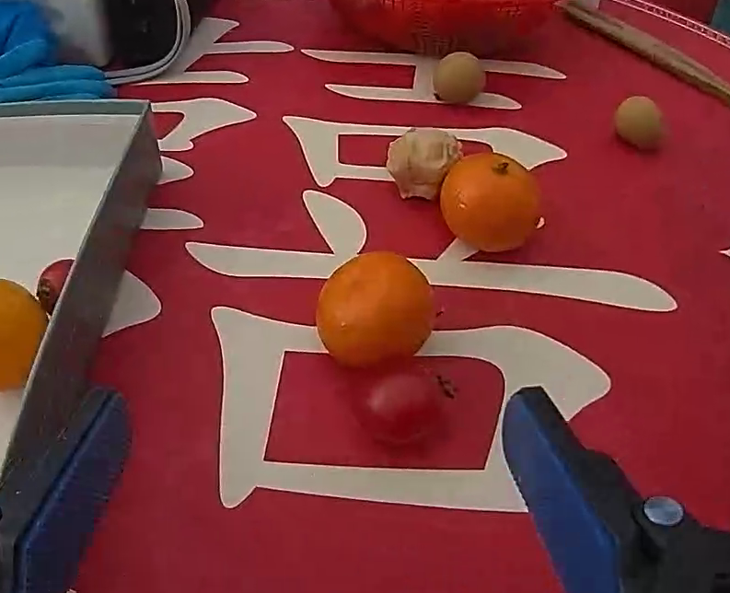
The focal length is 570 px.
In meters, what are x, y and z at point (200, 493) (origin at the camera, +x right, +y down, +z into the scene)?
(-0.044, 0.055, 0.145)

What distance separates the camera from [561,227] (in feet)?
0.703

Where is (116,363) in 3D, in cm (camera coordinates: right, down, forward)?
(-7.9, 2.3, 16.8)

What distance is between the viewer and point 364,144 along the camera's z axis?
242 millimetres

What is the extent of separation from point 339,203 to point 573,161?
111mm

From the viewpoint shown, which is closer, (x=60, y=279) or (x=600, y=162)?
(x=60, y=279)

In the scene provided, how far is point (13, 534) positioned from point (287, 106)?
0.233 m

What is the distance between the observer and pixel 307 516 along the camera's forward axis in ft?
0.470

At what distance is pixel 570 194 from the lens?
22.7 centimetres

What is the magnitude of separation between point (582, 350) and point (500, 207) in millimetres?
55

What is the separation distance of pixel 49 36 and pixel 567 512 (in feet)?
1.009

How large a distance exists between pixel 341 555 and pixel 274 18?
30.8 centimetres

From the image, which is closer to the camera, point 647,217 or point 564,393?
point 564,393

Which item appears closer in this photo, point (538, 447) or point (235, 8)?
point (538, 447)

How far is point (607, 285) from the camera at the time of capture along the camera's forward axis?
0.646 ft

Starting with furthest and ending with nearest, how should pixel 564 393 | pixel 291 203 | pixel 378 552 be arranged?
1. pixel 291 203
2. pixel 564 393
3. pixel 378 552

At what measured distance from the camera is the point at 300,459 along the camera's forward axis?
15.4 cm

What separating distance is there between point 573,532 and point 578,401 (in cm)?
9.3

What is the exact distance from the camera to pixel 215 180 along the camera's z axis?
0.223m

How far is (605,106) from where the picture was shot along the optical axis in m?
0.273

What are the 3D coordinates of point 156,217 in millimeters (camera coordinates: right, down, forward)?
(-81, -30, 209)

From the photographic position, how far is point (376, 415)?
0.147m

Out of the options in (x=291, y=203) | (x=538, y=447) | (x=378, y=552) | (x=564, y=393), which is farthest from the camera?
(x=291, y=203)
